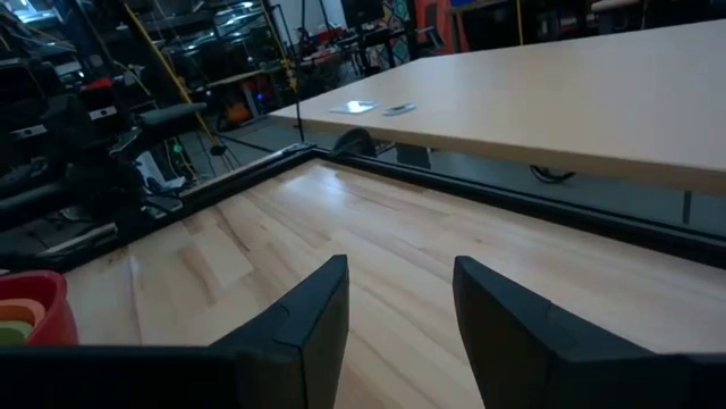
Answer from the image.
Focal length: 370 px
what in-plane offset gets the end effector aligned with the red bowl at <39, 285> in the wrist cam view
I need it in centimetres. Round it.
left: 27 and down: 11
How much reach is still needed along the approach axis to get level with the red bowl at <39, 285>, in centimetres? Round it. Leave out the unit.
15
